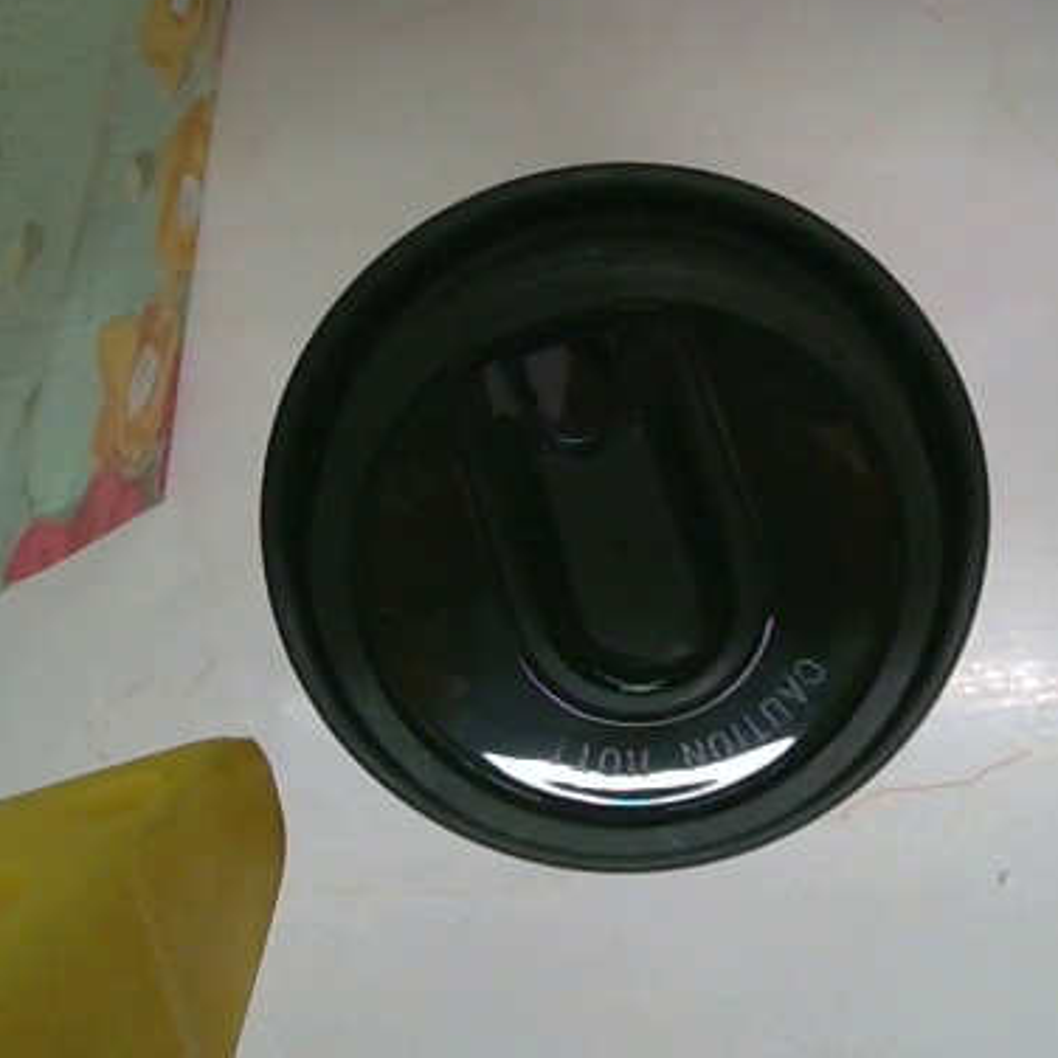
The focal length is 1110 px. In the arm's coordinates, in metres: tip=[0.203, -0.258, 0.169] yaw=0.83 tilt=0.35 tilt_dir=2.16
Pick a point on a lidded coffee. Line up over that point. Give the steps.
Lidded coffee: at (623, 513)
Where the gripper would land: (669, 664)
Error right in the image ≈ -0.005 m
Error up in the image ≈ 0.017 m
Image right, in the arm's axes = (cos(yaw), sin(yaw)) = (cos(0.83), sin(0.83)) = (0.675, 0.738)
Image up, in the arm's axes = (-sin(yaw), cos(yaw)) = (-0.738, 0.675)
Move = error right × image right + error up × image up = -0.005 × (0.675, 0.738) + 0.017 × (-0.738, 0.675) = (-0.016, 0.008) m
Target = tip + move = (0.203, -0.258) + (-0.016, 0.008) = (0.187, -0.250) m
Distance to move = √((-0.016)² + 0.008²) = 0.018 m
Lined up before moving (within 0.02 m)? 0.018 < 0.02, so yes
